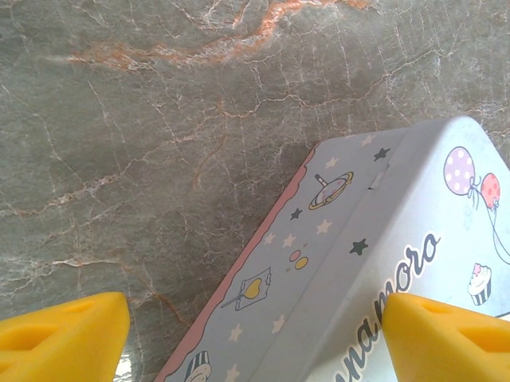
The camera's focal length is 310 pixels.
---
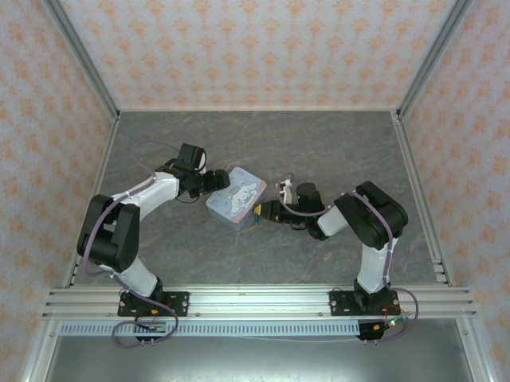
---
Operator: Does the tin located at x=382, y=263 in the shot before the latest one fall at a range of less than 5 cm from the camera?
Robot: no
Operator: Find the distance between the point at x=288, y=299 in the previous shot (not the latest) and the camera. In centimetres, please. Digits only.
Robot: 10.3
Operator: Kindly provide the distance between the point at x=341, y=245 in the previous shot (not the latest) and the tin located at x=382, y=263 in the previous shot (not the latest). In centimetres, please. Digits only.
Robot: 1.4
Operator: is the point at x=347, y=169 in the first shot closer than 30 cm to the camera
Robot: yes
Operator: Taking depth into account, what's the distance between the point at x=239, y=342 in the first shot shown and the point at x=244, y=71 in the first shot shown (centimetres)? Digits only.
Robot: 11.8
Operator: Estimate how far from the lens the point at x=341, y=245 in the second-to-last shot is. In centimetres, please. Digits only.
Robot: 10.1
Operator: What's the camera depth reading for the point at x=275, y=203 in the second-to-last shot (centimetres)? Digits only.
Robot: 16.2
